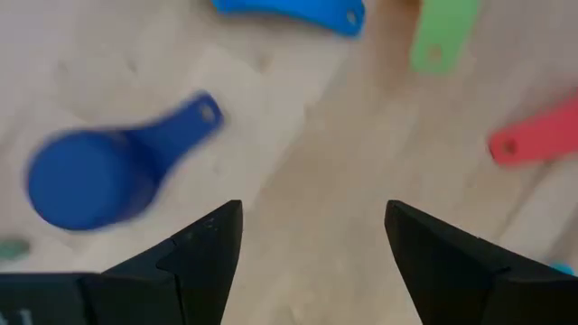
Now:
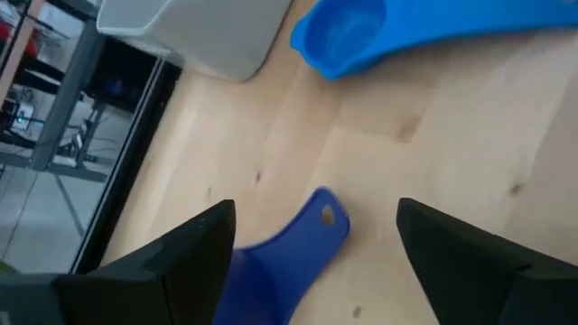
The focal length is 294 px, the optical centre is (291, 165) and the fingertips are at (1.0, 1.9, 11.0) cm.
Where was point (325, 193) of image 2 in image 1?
[208, 99]
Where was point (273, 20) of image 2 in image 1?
out of view
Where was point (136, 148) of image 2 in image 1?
out of view
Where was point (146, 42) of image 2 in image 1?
out of view
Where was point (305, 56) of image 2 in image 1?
out of view
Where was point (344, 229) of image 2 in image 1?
[217, 123]
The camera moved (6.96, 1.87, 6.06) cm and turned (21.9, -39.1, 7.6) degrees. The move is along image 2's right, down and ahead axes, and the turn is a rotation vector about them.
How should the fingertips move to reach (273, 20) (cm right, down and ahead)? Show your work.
Same point in image 1: out of view, so can't triangulate
Estimated depth ≈ 21.2 cm
Right of the camera = (x − centre x) × depth / focal length = (273 − 291) × 21.2 / 294 = -1.3 cm
Down from the camera = (y − centre y) × depth / focal length = (20 − 165) × 21.2 / 294 = -10.5 cm
From the fingertips = (right, down, depth) − fingertips = (-1.3, -10.5, 21.2) − (1.0, 1.9, 11.0) = (-2.3, -12.4, 10.2) cm
Between the fingers? no
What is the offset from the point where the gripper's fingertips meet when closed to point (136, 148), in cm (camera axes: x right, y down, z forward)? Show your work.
Same point in image 1: out of view, so can't triangulate
Estimated depth ≈ 30.2 cm
Right of the camera = (x − centre x) × depth / focal length = (136 − 291) × 30.2 / 294 = -15.9 cm
Down from the camera = (y − centre y) × depth / focal length = (148 − 165) × 30.2 / 294 = -1.7 cm
From the fingertips = (right, down, depth) − fingertips = (-15.9, -1.7, 30.2) − (1.0, 1.9, 11.0) = (-16.9, -3.6, 19.2) cm
Between the fingers? no
